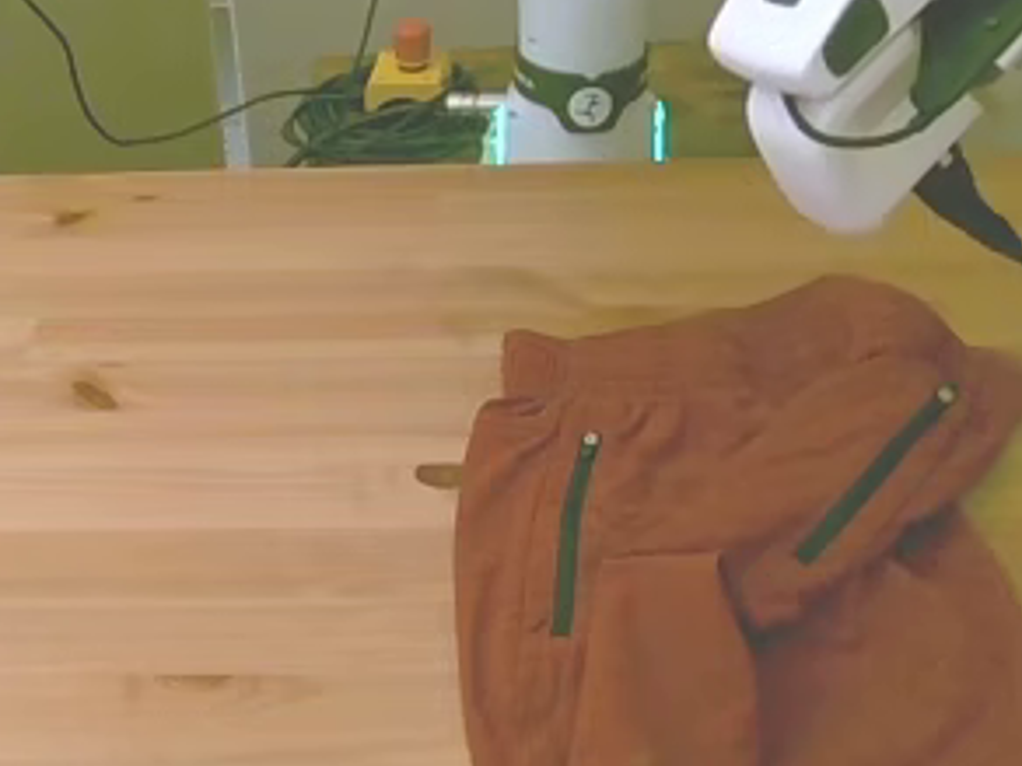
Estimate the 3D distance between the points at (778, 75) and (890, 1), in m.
0.048
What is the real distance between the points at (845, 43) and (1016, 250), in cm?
17.0
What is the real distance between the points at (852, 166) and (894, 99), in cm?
3.1
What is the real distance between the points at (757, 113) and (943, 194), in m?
0.102
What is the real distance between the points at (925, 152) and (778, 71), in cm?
9.5
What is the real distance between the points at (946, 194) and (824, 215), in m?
0.072
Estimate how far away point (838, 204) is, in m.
0.562
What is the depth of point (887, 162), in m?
0.567
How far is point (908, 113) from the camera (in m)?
0.562
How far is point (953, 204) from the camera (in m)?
0.599
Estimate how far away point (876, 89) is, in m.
0.555
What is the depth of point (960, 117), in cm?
57.4
